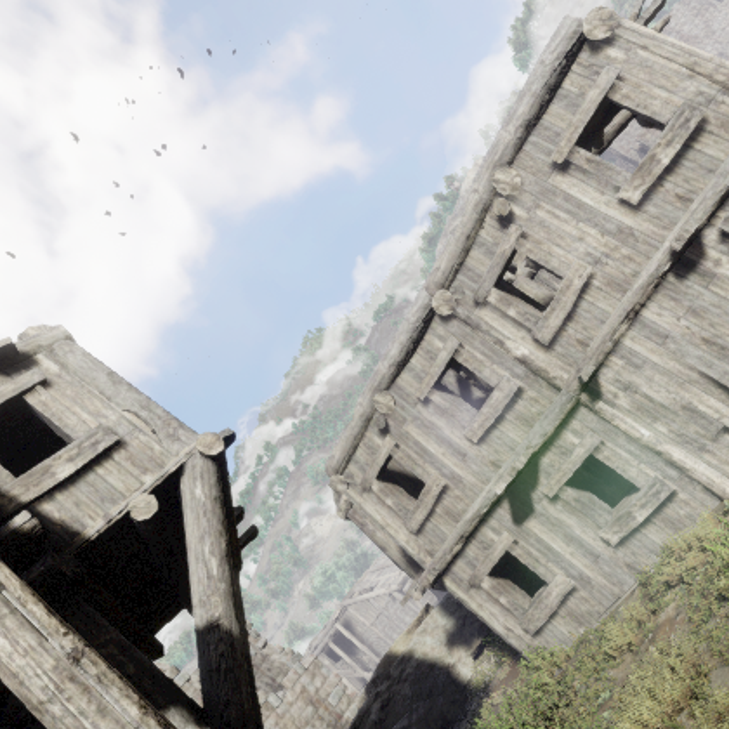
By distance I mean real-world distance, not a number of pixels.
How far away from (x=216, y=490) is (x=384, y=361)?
15.2 ft

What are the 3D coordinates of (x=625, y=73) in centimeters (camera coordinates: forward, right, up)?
(754, 355, 393)

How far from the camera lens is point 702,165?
24.1 feet

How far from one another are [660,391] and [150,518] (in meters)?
7.08

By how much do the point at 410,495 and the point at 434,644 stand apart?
644 cm

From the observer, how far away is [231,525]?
28.3 feet

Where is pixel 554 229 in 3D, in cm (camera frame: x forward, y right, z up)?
(839, 290, 203)

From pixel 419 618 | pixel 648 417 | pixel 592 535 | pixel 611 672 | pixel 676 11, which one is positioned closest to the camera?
pixel 611 672

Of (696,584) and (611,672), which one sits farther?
(611,672)

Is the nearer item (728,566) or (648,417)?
(728,566)

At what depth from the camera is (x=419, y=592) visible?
43.8ft

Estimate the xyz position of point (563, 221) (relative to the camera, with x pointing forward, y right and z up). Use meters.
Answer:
(8.31, 3.00, 2.14)

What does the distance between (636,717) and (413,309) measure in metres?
6.59

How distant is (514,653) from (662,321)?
8590mm

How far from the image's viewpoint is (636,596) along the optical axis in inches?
334

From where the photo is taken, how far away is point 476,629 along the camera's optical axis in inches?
615

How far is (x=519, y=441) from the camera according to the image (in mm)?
9348

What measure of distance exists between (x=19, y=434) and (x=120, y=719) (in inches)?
237

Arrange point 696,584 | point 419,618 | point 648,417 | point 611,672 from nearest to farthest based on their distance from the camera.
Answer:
point 696,584
point 611,672
point 648,417
point 419,618

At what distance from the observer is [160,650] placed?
962 centimetres

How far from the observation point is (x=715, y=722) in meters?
4.71

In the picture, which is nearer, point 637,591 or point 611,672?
point 611,672

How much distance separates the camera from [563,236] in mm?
8354
